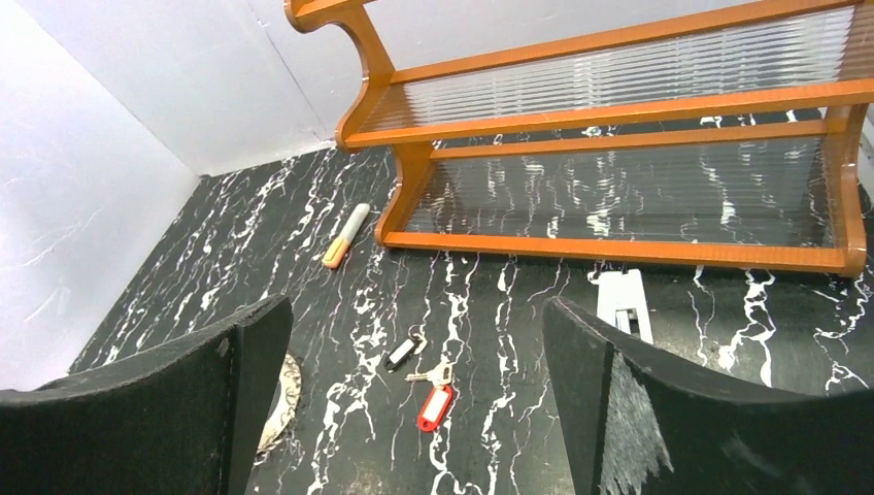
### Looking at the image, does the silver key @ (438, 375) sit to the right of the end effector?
yes

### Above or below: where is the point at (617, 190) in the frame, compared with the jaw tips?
above

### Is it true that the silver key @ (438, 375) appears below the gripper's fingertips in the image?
yes

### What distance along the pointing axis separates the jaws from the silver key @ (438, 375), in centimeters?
11.8

